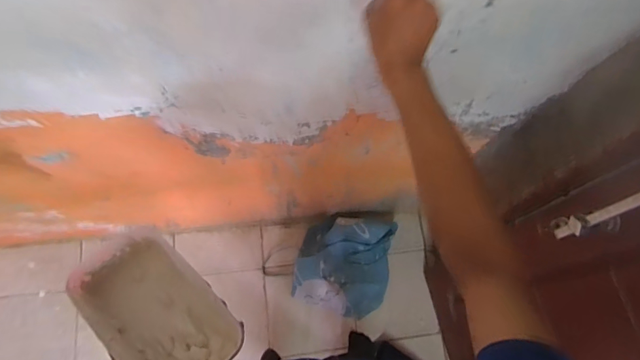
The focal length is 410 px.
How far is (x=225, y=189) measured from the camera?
45.89 inches

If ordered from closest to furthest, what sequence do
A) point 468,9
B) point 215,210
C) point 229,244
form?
1. point 468,9
2. point 215,210
3. point 229,244

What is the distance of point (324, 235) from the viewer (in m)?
1.54

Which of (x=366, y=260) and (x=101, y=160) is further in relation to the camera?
(x=366, y=260)

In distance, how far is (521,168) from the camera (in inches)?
40.58

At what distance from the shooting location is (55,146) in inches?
33.66

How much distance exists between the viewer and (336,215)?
1531 mm

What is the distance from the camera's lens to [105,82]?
2.140 feet

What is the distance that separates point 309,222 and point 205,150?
72.0cm

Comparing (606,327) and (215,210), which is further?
(215,210)

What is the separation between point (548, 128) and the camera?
0.92 m

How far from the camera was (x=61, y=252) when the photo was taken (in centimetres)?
146.3

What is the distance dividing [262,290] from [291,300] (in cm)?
10.9

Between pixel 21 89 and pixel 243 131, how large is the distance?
35.9 centimetres

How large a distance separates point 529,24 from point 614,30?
162 millimetres

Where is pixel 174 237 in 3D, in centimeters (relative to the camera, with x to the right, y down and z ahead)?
(-52.0, 20.6, 149.7)

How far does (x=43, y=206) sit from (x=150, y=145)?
0.48 metres

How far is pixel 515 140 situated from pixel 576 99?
21.8 cm

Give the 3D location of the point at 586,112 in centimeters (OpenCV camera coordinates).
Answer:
(54.3, -13.8, 81.2)

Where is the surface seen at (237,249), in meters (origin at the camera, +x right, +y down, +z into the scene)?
(-0.296, 0.251, 1.499)

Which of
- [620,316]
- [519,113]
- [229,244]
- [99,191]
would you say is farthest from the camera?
[229,244]

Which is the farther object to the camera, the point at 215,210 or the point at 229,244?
the point at 229,244

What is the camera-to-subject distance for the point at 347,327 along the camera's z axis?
4.741 feet
